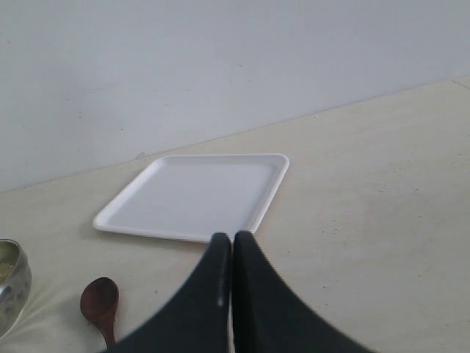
In the left-right direction, how far is the round metal bowl at <15, 287> from the fingers (centimeters)? Digits only. Count right as positive.
-23.2
What is the distance that the fingertips are from the spoon at <100, 296> (centimeters)? Digits only.
32.7
What's the forward offset of the round metal bowl at <15, 287> from the fingertips along the tool axis (centimeters)? Digits only.
22.4
Seen from my wrist camera, is the round metal bowl at <15, 287> above or below my line, and how far (centimeters)? Digits only. Count down as positive.
+19.3
